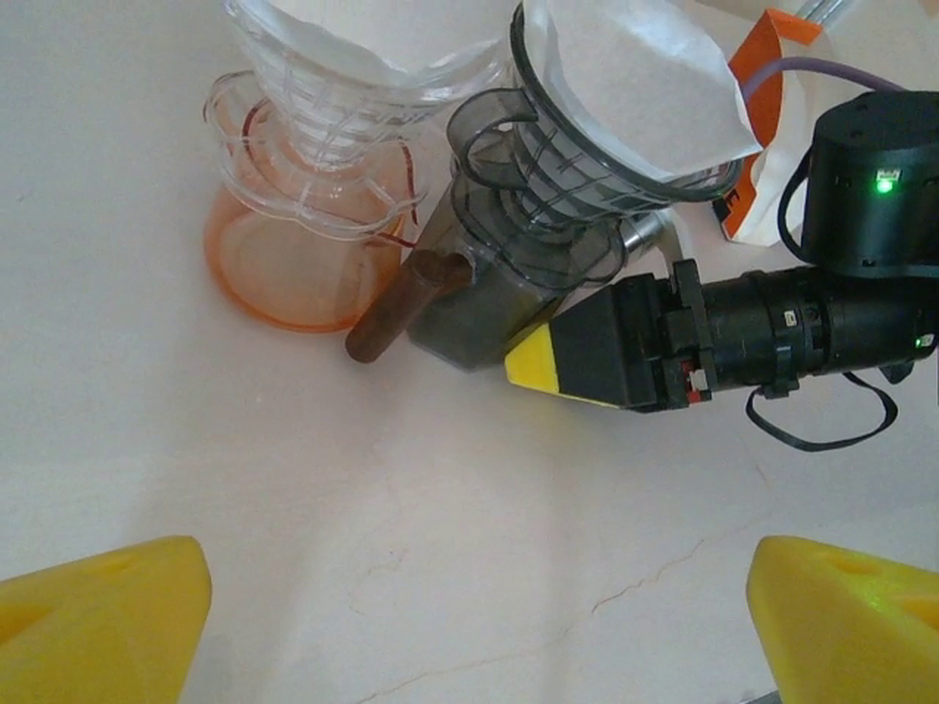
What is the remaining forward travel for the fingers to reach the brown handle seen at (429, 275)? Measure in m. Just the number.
0.160
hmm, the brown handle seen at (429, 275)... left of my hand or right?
left
